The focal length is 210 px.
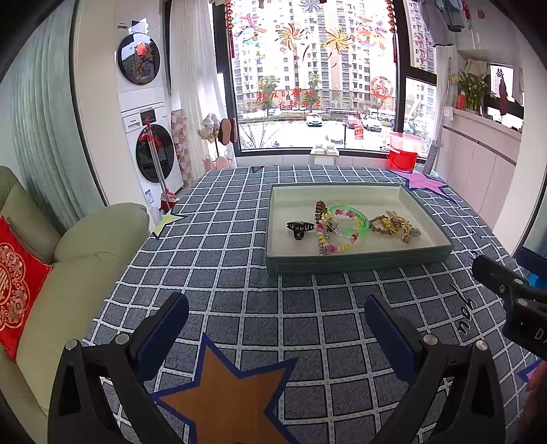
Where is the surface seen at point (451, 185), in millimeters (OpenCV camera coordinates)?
(1717, -470, 1490)

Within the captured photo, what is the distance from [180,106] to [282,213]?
1992mm

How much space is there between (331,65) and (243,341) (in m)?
2.237

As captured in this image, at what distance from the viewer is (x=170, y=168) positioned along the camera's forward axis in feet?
5.413

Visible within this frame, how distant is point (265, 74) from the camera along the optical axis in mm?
1631

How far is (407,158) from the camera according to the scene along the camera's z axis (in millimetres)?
1601

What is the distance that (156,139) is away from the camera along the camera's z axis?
4.588ft

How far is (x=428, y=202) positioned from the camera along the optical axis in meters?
0.399

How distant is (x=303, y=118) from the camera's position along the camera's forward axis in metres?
1.890

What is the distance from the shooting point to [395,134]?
5.392 feet

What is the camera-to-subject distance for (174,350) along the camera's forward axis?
0.614 feet

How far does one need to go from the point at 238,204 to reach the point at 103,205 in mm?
768

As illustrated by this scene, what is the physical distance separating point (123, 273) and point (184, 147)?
1816 mm

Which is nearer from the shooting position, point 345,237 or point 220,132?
point 345,237

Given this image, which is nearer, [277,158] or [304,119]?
[304,119]

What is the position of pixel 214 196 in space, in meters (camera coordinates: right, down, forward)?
(-0.141, -0.086, 0.471)

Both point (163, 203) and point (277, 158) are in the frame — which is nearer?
point (163, 203)

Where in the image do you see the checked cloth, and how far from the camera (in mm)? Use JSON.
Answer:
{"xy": [219, 260], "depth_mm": 302}
